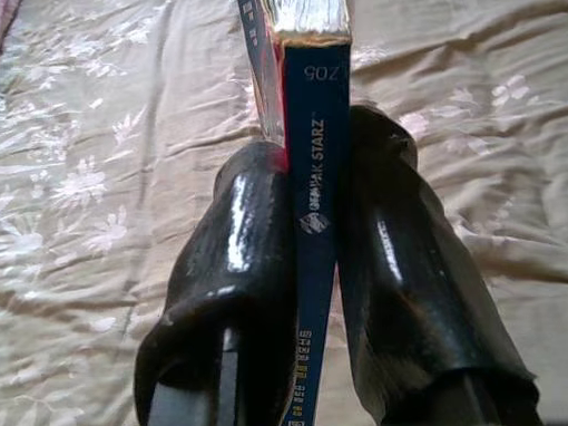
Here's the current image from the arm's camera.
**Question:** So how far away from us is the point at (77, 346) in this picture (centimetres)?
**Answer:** Estimated at 45.2 cm.

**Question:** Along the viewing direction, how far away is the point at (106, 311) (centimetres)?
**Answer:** It's roughly 46.8 cm from the lens.

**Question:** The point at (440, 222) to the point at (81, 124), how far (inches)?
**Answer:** Approximately 27.5 in.

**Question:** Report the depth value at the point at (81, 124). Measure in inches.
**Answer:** 26.4 in from the camera.

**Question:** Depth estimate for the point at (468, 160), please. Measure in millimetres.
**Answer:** It's 459 mm away.

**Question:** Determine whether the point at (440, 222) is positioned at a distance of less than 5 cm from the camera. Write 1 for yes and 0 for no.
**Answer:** 0

